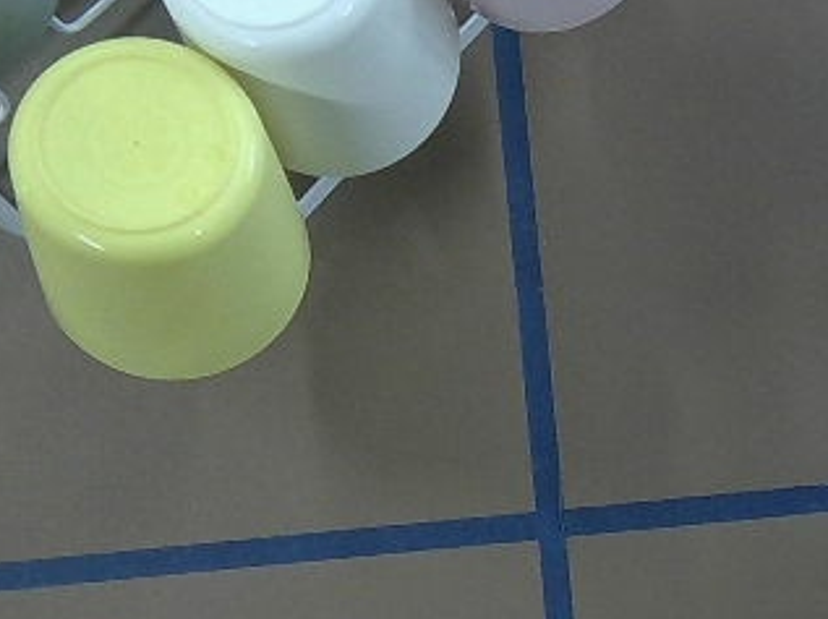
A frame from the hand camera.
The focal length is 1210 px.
### Across, is the yellow cup at (x=163, y=225) bigger than 1 in?
yes

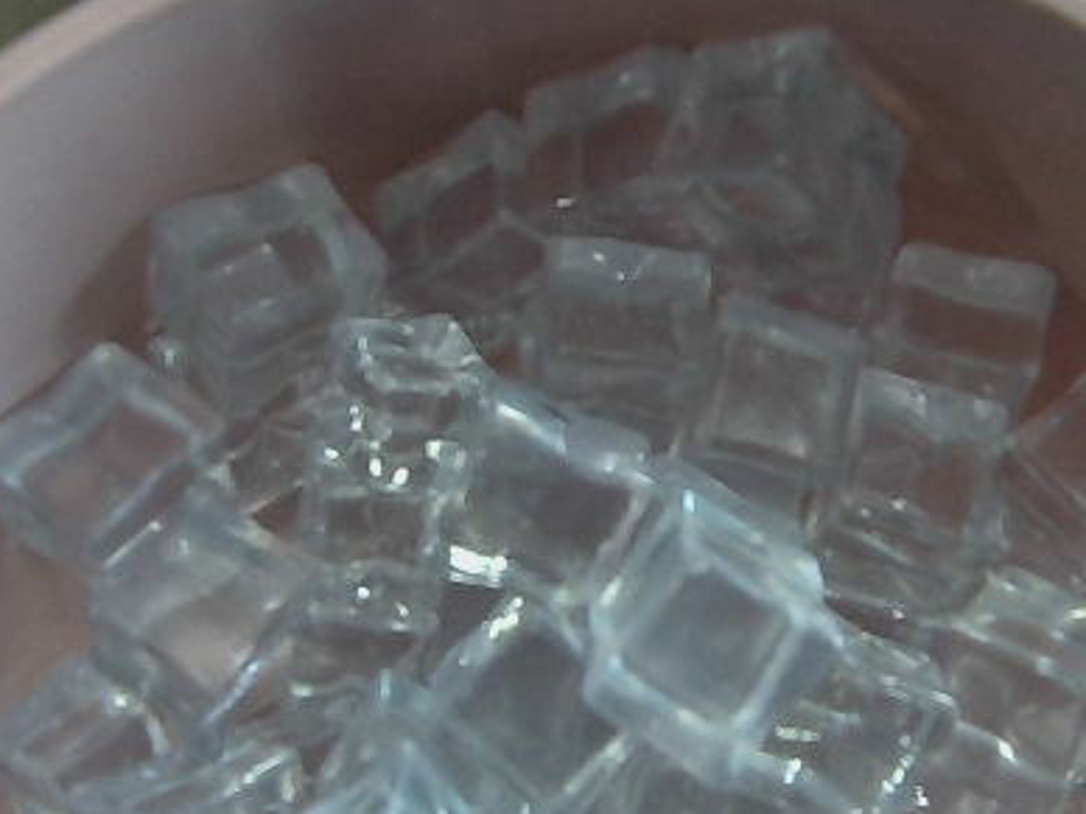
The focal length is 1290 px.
### Across, is the ice at (x=99, y=454) bigger than 0.7 in?
yes

